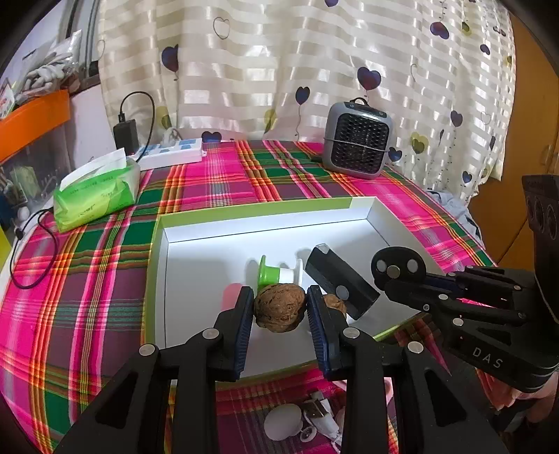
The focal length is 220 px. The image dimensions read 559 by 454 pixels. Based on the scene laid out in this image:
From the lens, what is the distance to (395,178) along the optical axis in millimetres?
417

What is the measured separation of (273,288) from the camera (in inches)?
4.50

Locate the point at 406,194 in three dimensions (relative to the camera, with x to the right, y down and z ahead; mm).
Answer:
(245, -82, 360)

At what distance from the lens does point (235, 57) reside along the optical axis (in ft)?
1.03

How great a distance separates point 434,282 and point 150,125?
0.54 metres

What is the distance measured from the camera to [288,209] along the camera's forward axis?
21.9cm

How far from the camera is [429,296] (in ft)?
0.38

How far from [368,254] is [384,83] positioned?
48.4cm

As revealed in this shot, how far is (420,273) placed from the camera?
13.0 cm

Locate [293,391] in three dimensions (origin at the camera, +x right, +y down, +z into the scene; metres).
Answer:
(0.009, 0.101, 0.115)

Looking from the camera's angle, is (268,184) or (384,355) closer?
(384,355)

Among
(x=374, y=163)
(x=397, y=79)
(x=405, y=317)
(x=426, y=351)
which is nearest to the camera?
(x=426, y=351)

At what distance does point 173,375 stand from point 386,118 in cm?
41.4

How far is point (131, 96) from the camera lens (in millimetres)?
294

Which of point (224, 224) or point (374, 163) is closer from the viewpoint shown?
point (224, 224)

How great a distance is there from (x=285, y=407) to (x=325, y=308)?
65mm

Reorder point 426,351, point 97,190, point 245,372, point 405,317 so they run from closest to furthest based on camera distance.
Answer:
point 426,351 → point 245,372 → point 405,317 → point 97,190

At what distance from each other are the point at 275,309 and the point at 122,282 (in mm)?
152

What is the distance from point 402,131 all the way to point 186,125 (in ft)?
1.87

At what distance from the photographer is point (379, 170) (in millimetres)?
357

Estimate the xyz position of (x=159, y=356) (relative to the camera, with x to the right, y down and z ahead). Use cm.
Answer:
(-4.5, 4.5, 6.2)

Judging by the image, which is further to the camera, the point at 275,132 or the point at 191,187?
the point at 275,132

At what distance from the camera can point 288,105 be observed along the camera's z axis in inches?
16.42
